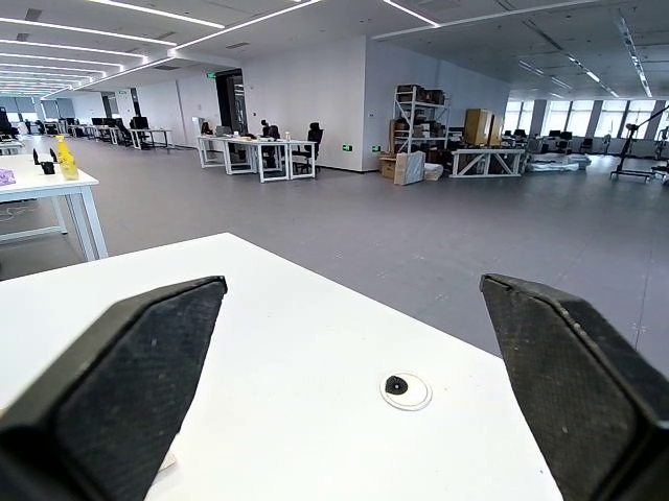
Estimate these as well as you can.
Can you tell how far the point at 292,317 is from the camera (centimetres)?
48.7 cm or so.
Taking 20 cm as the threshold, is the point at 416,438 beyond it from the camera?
Yes
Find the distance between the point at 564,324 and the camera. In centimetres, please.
That's 6.5 cm.
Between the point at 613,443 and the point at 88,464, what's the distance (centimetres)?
approx 9.1 cm
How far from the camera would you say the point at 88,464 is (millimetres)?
That's 52 mm.
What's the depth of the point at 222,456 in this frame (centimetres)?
28.5 cm.
